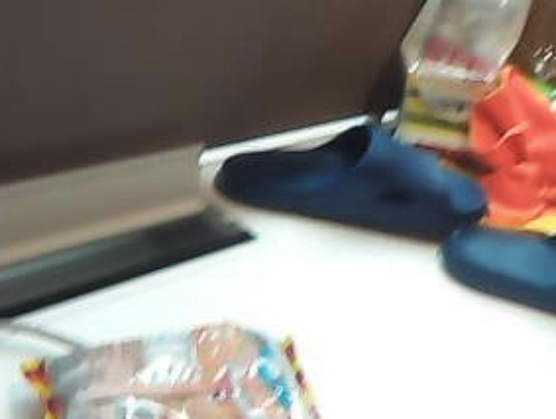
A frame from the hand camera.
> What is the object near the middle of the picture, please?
A dark blue slip-on slipper
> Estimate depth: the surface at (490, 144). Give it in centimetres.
97.7 cm, roughly.
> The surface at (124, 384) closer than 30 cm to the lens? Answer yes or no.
no
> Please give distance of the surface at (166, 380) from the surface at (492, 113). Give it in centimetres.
Close to 54.9 cm.
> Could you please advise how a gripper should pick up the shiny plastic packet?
Grip it gently by an edge or a fold of the plastic, so that the wrapping doesn't tear and the contents aren't crushed.
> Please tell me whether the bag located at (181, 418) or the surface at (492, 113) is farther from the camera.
That would be the surface at (492, 113).
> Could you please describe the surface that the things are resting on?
They are resting on a plain, bright white surface.
